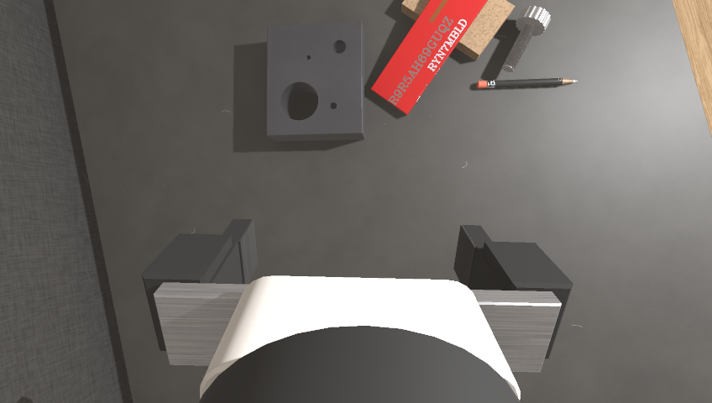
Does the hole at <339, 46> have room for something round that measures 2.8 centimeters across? nope
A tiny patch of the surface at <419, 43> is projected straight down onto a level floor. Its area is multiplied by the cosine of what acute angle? approx. 10°
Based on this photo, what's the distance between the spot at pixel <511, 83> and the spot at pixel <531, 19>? approx. 5.8 centimeters
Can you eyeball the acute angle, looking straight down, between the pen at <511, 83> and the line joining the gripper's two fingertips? approx. 2°
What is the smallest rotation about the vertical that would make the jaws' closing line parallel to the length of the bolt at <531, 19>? approx. 64°
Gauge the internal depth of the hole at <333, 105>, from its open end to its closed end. approx. 0.7 centimeters
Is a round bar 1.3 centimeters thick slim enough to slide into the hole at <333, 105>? nope
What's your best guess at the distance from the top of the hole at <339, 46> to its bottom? approx. 0.8 centimeters
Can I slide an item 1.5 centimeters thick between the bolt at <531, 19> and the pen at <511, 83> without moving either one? nope
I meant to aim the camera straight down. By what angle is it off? approx. 6°
